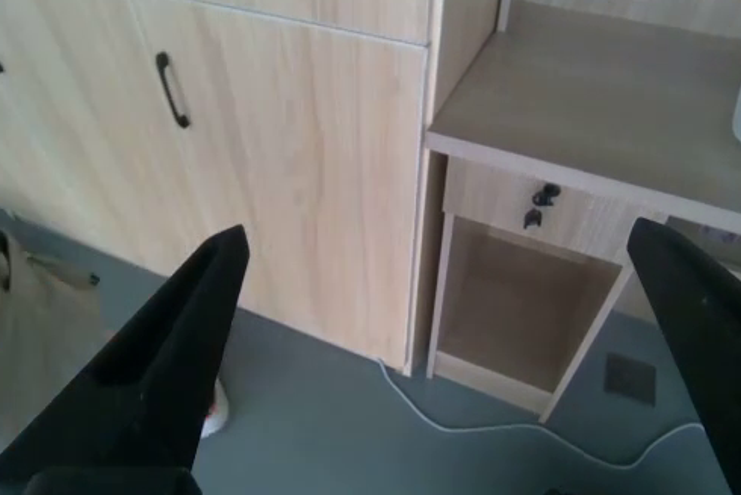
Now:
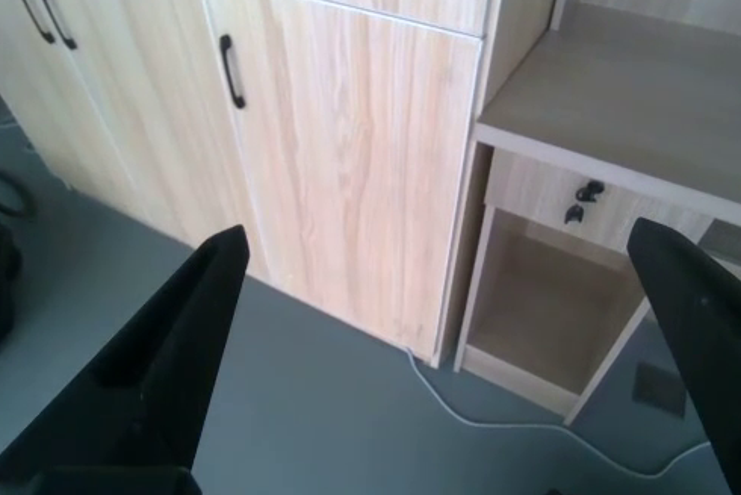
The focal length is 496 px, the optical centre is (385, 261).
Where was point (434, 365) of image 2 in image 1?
[407, 374]
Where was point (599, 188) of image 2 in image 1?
[555, 191]
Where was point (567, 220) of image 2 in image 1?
[527, 224]
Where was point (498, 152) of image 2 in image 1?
[452, 160]
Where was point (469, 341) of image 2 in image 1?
[439, 348]
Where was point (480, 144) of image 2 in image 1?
[433, 153]
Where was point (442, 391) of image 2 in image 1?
[416, 399]
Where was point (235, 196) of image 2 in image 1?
[188, 217]
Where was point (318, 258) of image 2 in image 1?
[279, 275]
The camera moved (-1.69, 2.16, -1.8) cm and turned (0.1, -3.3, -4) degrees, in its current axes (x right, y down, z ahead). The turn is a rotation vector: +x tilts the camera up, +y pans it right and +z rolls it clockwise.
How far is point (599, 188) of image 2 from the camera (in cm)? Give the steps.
In image 1: (555, 191)
Lens distortion: small
Corrected for the turn = (555, 191) rotated by (-0.1, 3.3, 4) degrees = (592, 204)
Shift in y = 204 - 188 = 16 px
Pixels from centre = 204 - 261 = -57 px
Depth = (focal length * move down - pixels from centre * move ahead) / shift = (496 * 2.16 - (-57) * (-1.8)) / 16 = (1071.36 - 102.6) / 16 = 968.76 / 16 = 60.5 cm
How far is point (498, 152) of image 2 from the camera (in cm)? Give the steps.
In image 1: (452, 160)
Lens distortion: small
Corrected for the turn = (452, 160) rotated by (-0.1, 3.3, 4) degrees = (488, 166)
Shift in y = 166 - 152 = 14 px
Pixels from centre = 166 - 261 = -95 px
Depth = (focal length * move down - pixels from centre * move ahead) / shift = (496 * 2.16 - (-95) * (-1.8)) / 14 = (1071.36 - 171) / 14 = 900.36 / 14 = 64.3 cm
